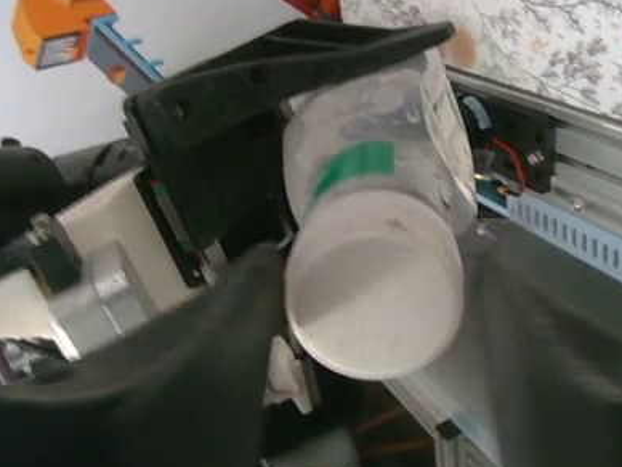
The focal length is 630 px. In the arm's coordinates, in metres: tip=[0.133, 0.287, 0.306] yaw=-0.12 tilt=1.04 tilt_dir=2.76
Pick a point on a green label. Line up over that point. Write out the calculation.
Green label: pixel (361, 159)
Going straight down, the gripper lands: right of the image
Offset right in the image ≈ -0.026 m
Offset up in the image ≈ 0.010 m
Image right, in the arm's axes = (cos(yaw), sin(yaw)) = (cos(-0.12), sin(-0.12)) = (0.993, -0.120)
Image up, in the arm's axes = (-sin(yaw), cos(yaw)) = (0.120, 0.993)
Move = offset right · image right + offset up · image up = -0.026 · (0.993, -0.120) + 0.010 · (0.120, 0.993) = (-0.025, 0.013) m
Target = tip + move = (0.133, 0.287) + (-0.025, 0.013) = (0.108, 0.300) m
Distance to move = √((-0.025)² + 0.013²) = 0.028 m
Already lined up (within 0.02 m)? 0.028 ≥ 0.02, so no
